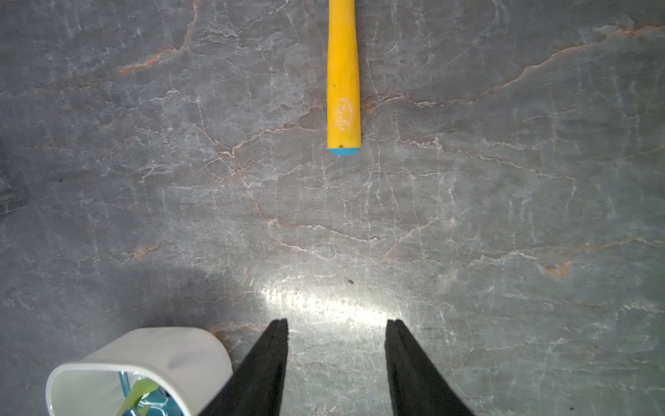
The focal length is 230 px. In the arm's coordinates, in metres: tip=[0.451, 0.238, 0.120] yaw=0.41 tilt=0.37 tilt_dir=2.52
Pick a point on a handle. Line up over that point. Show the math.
Handle: at (343, 45)
Going straight down, the gripper lands at: (359, 246)
Error right in the picture ≈ -0.011 m
Error up in the picture ≈ 0.137 m
Picture right, in the arm's axes = (cos(yaw), sin(yaw)) = (cos(0.41), sin(0.41)) = (0.917, 0.399)
Picture up, in the arm's axes = (-sin(yaw), cos(yaw)) = (-0.399, 0.917)
Move = error right * picture right + error up * picture up = -0.011 * (0.917, 0.399) + 0.137 * (-0.399, 0.917) = (-0.065, 0.121) m
New position = tip + move = (0.451, 0.238) + (-0.065, 0.121) = (0.386, 0.359) m
Length of the move = sqrt((-0.065)^2 + 0.121^2) = 0.137 m
Lined up already (within 0.02 m)? 0.137 >= 0.02, so no
